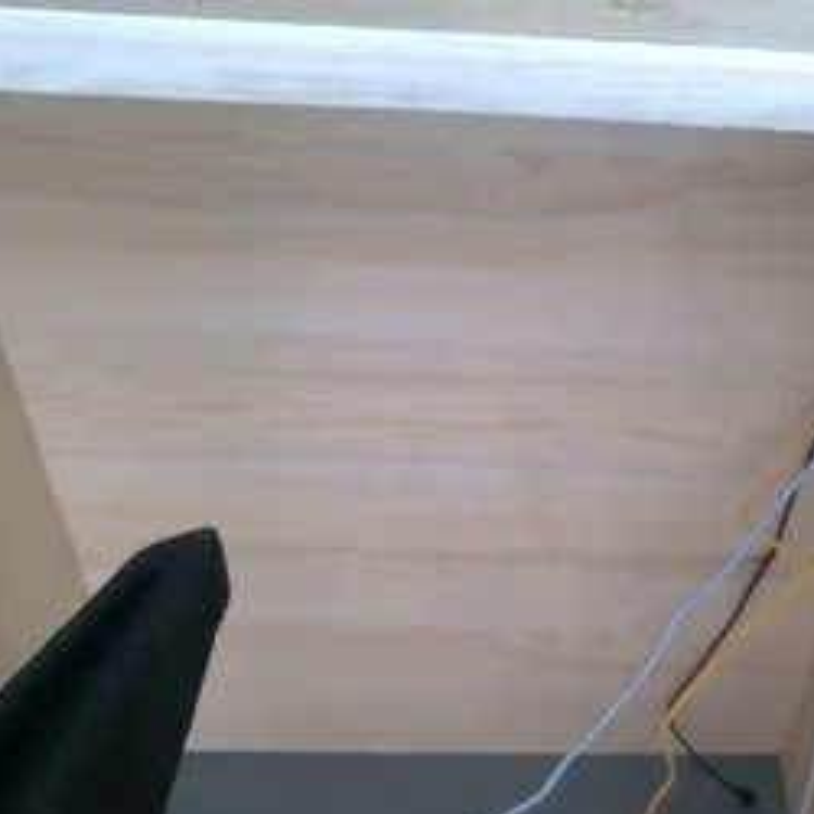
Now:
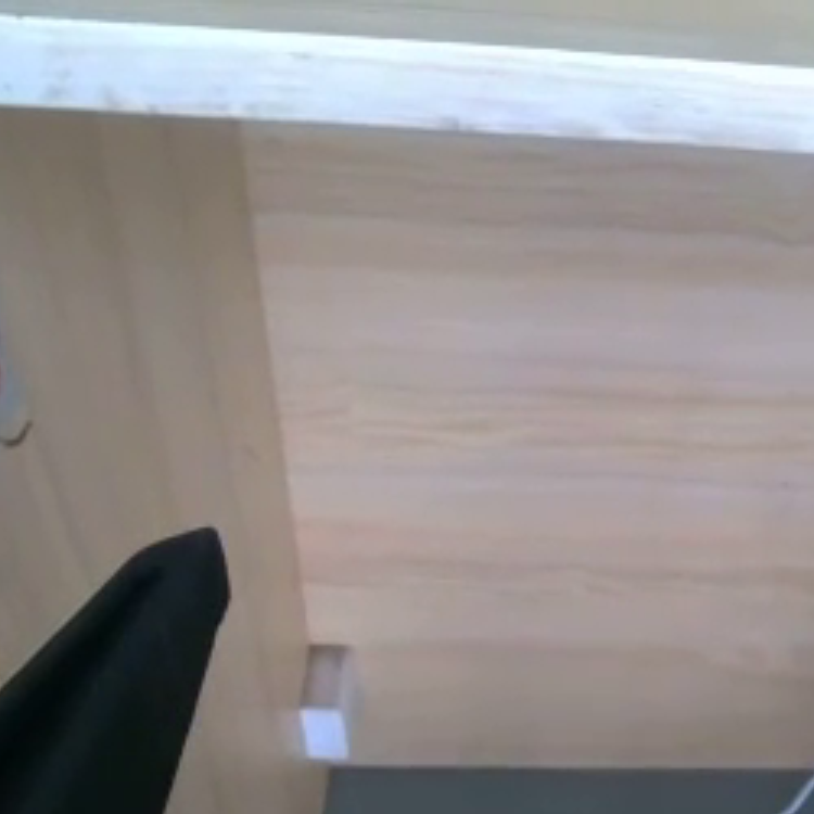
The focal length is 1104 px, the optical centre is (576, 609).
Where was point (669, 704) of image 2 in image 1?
[474, 687]
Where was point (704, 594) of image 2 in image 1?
[483, 574]
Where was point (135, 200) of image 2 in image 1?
out of view
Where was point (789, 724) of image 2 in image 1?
[600, 708]
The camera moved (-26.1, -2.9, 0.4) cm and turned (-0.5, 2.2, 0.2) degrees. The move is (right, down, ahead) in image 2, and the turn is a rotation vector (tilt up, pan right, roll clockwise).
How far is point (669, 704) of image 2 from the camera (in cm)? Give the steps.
Match in image 1: (474, 687)
Lens distortion: small
With the camera's turn undone = (474, 687) rotated by (0.5, -2.2, -0.2) degrees = (431, 678)
Disparity in x = 431 - 669 = -238 px
Pixels from centre = 431 - 576 = -145 px
Depth = (focal length * move right - pixels from centre * move ahead) / disparity = (1104 * (-26.1) - (-145) * 0.4) / (-238) = (-28814.4 - (-58)) / (-238) = -28756.4 / (-238) = 120.8 cm
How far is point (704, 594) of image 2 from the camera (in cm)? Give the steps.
Match in image 1: (483, 574)
Lens distortion: small
With the camera's turn undone = (483, 574) rotated by (0.5, -2.2, -0.2) degrees = (440, 565)
Disparity in x = 440 - 704 = -264 px
Pixels from centre = 440 - 576 = -136 px
Depth = (focal length * move right - pixels from centre * move ahead) / disparity = (1104 * (-26.1) - (-136) * 0.4) / (-264) = (-28814.4 - (-54.4)) / (-264) = -28760 / (-264) = 108.9 cm
